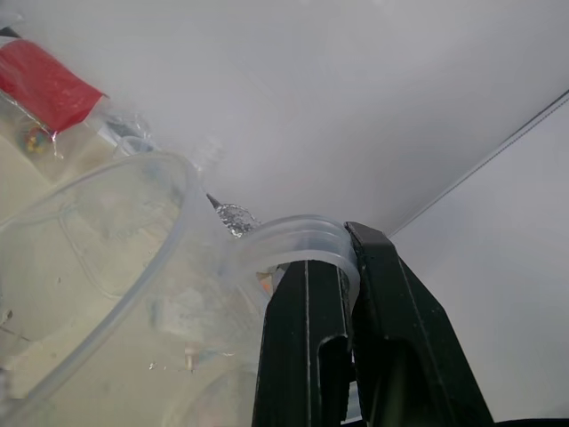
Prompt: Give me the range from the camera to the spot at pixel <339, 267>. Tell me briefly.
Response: Depth: 0.073 metres.

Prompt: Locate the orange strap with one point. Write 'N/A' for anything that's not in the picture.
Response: N/A

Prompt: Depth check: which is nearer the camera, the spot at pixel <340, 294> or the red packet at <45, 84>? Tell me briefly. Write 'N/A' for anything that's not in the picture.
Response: The spot at pixel <340, 294>, by the look of it.

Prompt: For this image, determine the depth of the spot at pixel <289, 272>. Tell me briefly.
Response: 0.071 metres, roughly.

